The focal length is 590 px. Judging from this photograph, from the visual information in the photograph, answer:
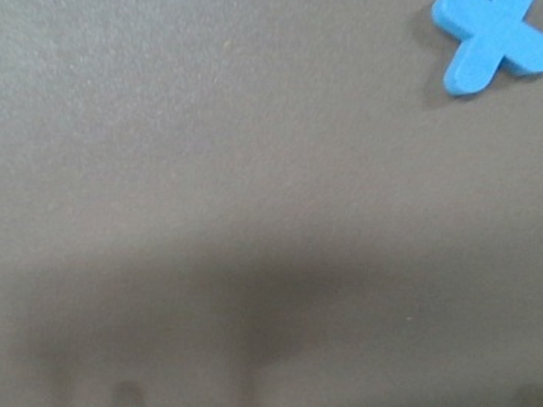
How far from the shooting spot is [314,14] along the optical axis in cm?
15.0

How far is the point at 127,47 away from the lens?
0.477 feet

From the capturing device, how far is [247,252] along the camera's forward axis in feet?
0.50

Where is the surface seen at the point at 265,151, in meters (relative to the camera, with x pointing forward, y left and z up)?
(0.151, 0.002, 0.013)

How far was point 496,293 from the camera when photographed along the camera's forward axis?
0.16m

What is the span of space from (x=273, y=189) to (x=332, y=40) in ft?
0.13

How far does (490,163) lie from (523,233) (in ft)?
0.07

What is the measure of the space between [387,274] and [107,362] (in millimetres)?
77

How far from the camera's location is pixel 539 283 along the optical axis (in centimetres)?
16.3

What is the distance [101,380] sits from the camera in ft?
0.49

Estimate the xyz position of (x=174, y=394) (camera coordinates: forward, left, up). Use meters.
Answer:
(0.153, 0.026, -0.052)

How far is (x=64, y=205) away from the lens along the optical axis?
0.15 metres

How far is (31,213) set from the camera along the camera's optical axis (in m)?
0.14

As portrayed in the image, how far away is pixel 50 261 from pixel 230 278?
4.7 centimetres

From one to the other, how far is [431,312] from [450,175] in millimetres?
36

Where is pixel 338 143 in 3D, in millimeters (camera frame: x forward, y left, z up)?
(154, -16, 15)

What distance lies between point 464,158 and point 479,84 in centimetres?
1.9

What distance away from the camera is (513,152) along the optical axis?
159mm
